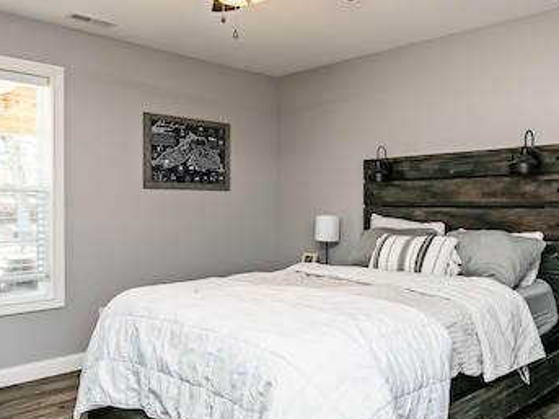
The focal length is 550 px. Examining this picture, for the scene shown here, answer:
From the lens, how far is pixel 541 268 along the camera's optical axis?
3474 mm

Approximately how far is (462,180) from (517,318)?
137 cm

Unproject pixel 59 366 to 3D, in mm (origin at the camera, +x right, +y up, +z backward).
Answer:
(-1617, -1158, -4409)

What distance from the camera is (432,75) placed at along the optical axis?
14.0 ft

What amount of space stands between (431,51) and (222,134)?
2.11 metres

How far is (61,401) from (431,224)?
2.80 m

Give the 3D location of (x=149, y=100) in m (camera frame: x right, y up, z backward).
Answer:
(-1.09, 0.94, -4.80)

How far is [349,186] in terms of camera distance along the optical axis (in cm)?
498

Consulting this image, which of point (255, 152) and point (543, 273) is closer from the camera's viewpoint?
point (543, 273)

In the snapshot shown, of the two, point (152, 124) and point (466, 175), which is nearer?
point (466, 175)

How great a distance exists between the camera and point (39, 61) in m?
4.23

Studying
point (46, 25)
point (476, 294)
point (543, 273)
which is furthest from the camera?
point (46, 25)

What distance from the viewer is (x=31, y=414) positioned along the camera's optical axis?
3.61 meters

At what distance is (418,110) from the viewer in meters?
4.38

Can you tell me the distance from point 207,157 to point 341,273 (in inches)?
82.7

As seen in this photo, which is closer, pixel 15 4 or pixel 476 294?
pixel 476 294

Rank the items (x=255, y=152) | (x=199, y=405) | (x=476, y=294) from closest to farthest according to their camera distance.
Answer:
(x=199, y=405) < (x=476, y=294) < (x=255, y=152)

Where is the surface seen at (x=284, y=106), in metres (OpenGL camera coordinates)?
(0.06, 1.08, -5.67)

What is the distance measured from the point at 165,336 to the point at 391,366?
102cm

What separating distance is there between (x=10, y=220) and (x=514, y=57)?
3.81 metres

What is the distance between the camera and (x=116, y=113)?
182 inches

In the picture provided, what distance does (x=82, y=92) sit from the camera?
175 inches

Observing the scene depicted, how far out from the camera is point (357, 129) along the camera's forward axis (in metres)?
4.90
